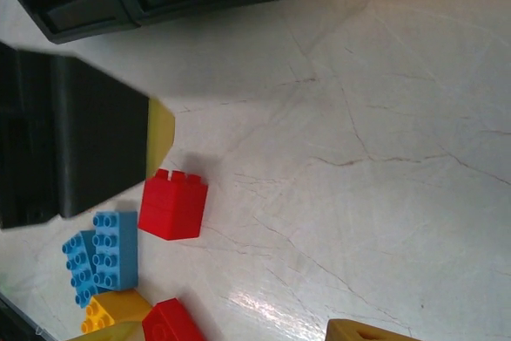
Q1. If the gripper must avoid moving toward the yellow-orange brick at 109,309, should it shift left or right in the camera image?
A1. right

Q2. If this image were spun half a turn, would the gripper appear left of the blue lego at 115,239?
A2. yes

